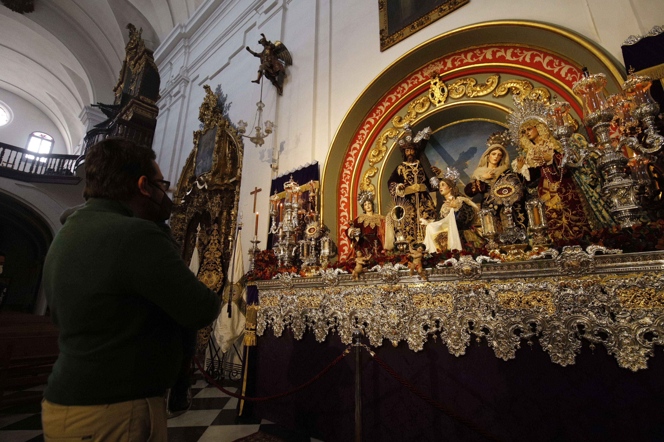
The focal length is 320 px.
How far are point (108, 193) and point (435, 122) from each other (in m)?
4.43

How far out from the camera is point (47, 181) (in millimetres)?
12586

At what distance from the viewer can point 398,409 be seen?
8.62 feet

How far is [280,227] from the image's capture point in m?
4.79

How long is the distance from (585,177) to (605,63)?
1.11 meters

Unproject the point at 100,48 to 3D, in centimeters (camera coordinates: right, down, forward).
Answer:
(-1051, -785, 1459)

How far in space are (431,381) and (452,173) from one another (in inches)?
98.4

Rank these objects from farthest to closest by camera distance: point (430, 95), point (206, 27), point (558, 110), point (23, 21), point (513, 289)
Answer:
point (23, 21) > point (206, 27) > point (430, 95) > point (558, 110) > point (513, 289)

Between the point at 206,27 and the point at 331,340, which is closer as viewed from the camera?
the point at 331,340

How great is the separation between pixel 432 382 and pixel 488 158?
264 centimetres

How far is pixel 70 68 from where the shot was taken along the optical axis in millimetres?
15820

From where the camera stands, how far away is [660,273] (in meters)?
1.84

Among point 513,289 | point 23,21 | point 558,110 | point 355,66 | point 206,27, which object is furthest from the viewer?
point 23,21

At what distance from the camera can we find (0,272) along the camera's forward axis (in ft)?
18.9

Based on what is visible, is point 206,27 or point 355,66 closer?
point 355,66

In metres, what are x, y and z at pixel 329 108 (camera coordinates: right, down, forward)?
(-0.05, -2.01, 5.75)

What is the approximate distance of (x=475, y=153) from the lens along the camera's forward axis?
14.4 ft

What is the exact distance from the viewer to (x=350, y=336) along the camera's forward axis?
304 cm

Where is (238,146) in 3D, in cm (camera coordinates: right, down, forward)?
(-220, -175, 755)

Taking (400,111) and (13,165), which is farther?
(13,165)

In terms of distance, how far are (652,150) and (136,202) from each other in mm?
3308

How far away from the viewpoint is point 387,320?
2828 mm

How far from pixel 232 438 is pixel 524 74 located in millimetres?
5133
